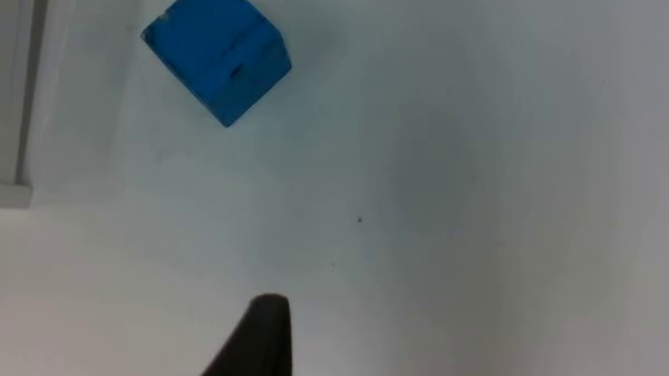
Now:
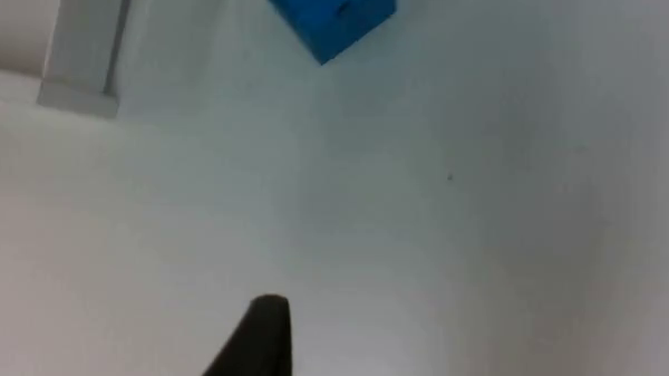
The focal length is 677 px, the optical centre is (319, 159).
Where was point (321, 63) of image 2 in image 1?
[226, 126]
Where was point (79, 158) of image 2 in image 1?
out of view
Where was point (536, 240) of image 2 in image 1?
[450, 263]
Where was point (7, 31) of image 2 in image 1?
out of view
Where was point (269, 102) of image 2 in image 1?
[182, 168]
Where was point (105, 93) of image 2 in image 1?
[17, 183]
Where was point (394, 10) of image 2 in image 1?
[289, 66]
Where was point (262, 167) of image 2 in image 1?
[183, 232]
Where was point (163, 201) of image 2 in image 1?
[87, 280]
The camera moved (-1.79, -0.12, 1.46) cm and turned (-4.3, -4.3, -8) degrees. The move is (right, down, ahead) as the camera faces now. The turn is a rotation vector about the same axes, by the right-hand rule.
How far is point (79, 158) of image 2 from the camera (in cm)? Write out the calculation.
In image 1: out of view, so can't triangulate
Depth ≈ 35.1 cm
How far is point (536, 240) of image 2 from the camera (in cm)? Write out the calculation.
In image 1: (450, 263)
Lens distortion: small
Without the rotation = (450, 263) rotated by (4.3, 4.3, 8) degrees = (489, 234)
Parallax in x = 489 − 536 = -47 px
Pixels from centre = 489 − 319 = 170 px
Depth = (focal length × move right − pixels from centre × move ahead) ÷ parallax = (677 × (-1.79) − 170 × 1.46) ÷ (-47) = (-1211.83 − 248.2) ÷ (-47) = -1460.03 ÷ (-47) = 31.1 cm
